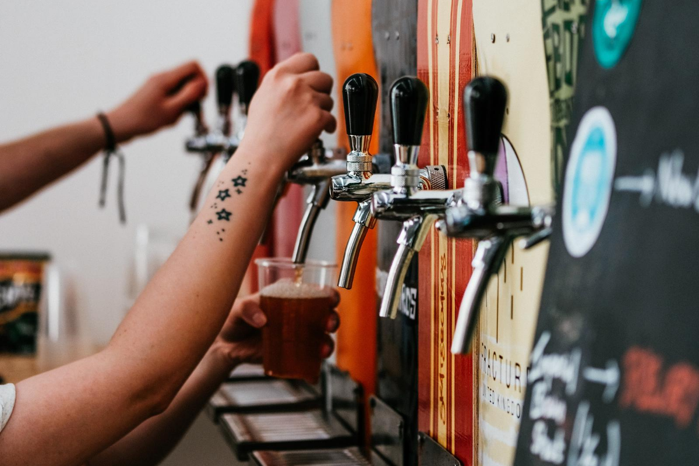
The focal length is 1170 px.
the tap faucet lever seen at <488, 204> range from camera: 0.84 m
the metal drip tray seen at <284, 431> depth estimate: 1.41 m
nearer to lens (the point at <584, 110> / the amber beer): the point at <584, 110>
